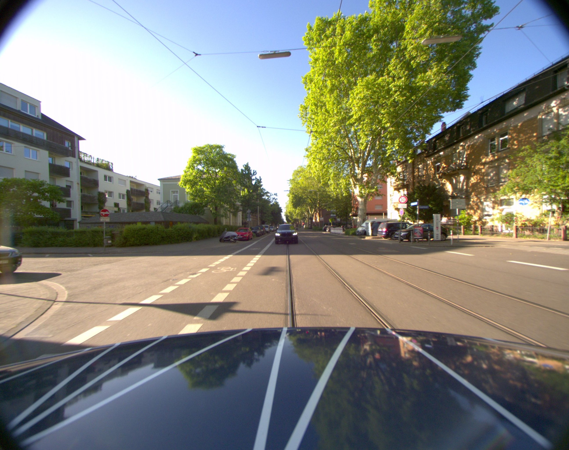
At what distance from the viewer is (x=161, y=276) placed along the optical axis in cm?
703

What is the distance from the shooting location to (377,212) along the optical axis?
55.1 m

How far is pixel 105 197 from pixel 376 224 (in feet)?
145

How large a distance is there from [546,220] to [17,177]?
52549mm

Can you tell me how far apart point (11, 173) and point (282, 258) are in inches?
1323

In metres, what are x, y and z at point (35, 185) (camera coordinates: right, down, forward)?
(-23.94, -4.02, 19.10)

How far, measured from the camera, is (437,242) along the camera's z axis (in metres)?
17.3

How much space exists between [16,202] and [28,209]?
1.47m

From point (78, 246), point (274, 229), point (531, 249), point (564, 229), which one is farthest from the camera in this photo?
point (274, 229)

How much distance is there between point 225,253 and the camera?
12649mm

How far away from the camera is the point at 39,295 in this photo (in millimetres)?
5340

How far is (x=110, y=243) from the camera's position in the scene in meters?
14.4

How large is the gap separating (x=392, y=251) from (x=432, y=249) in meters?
2.81

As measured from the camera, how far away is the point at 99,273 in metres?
7.82

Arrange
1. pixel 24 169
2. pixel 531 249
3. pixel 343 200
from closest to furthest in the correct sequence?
pixel 531 249, pixel 24 169, pixel 343 200

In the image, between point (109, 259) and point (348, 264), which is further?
point (109, 259)

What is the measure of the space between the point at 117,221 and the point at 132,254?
709 cm

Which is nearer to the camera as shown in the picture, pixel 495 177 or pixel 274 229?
pixel 495 177

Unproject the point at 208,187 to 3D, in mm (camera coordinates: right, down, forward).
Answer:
(-11223, -5742, 29024)

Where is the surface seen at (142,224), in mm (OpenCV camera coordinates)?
(-12778, -205, 17850)

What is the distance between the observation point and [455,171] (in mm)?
25351

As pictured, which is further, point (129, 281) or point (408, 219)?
point (408, 219)

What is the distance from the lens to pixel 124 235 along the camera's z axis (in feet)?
52.5
